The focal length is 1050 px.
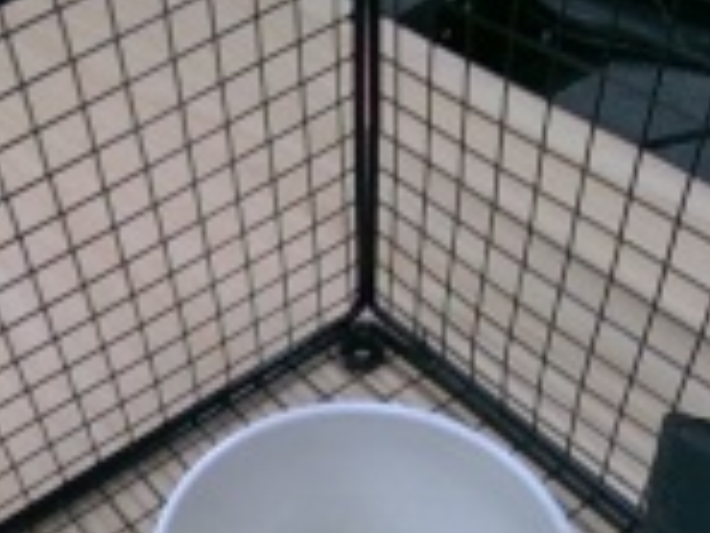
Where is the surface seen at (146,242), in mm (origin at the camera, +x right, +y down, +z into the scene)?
(-80, -10, 399)

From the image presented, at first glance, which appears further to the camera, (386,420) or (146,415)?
(146,415)

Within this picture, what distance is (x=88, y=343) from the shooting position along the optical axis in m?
0.361

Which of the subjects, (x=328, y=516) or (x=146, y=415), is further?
(x=146, y=415)

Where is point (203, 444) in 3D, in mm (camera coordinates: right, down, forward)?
(-48, 56, 327)

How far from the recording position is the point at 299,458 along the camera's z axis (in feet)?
0.678

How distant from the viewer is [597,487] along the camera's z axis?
314 millimetres

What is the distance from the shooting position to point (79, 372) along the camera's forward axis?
352mm

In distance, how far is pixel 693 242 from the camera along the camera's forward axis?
1.276 feet

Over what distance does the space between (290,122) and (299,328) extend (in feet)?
0.378

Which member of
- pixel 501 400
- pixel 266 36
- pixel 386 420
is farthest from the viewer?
pixel 266 36

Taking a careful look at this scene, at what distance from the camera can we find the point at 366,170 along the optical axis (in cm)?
32.7

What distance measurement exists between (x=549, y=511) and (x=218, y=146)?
0.284 meters

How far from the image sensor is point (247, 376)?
341mm

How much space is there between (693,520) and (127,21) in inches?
18.13

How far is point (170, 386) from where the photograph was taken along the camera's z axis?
13.68 inches

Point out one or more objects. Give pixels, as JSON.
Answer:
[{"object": "black wire-grid basket", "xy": [69, 261]}]

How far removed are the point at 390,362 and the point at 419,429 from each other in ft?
0.497
